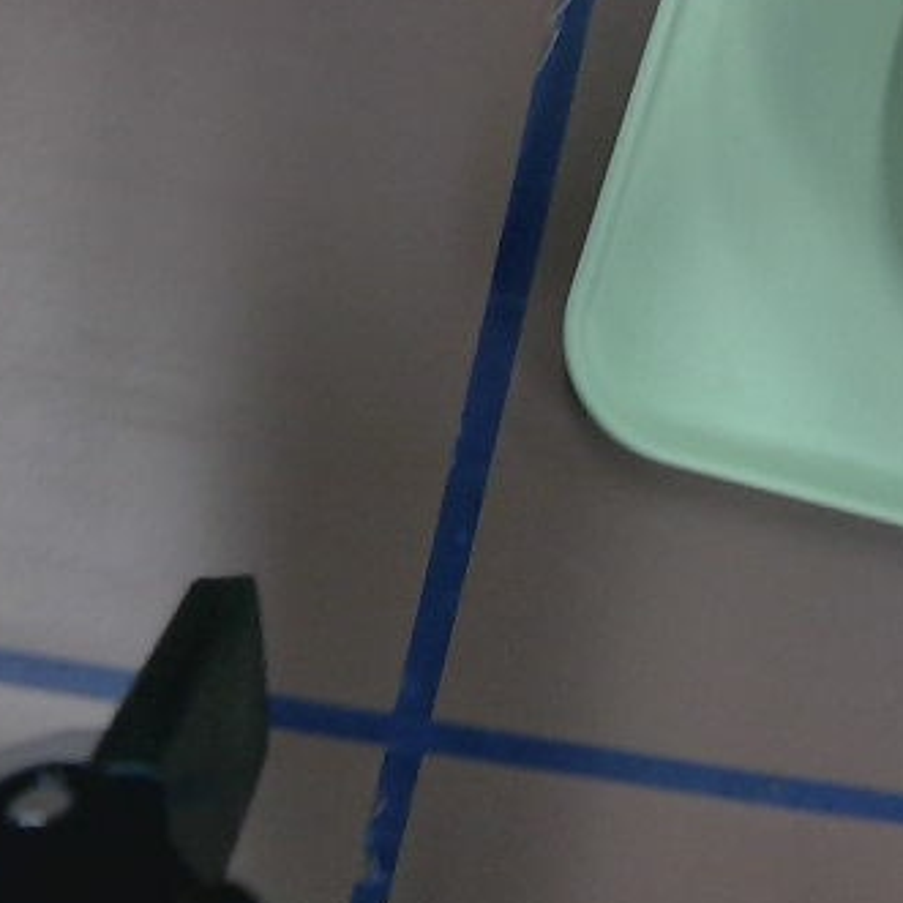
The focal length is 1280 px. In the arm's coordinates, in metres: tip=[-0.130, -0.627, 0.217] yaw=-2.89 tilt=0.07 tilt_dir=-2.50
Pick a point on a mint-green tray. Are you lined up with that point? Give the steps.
Mint-green tray: at (784, 331)
Going straight down, the gripper lands at: (571, 360)
Gap right in the picture ≈ 0.053 m
Gap up in the picture ≈ 0.004 m
Picture right, in the arm's axes = (cos(yaw), sin(yaw)) = (cos(-2.89), sin(-2.89)) = (-0.969, -0.249)
Picture up, in the arm's axes = (-sin(yaw), cos(yaw)) = (0.249, -0.969)
Move = gap right · picture right + gap up · picture up = 0.053 · (-0.969, -0.249) + 0.004 · (0.249, -0.969) = (-0.050, -0.017) m
Goal = tip + move = (-0.130, -0.627) + (-0.050, -0.017) = (-0.180, -0.644) m
Length of the move = √((-0.050)² + (-0.017)²) = 0.053 m
Lined up (within 0.02 m)? 0.053 ≥ 0.02, so no
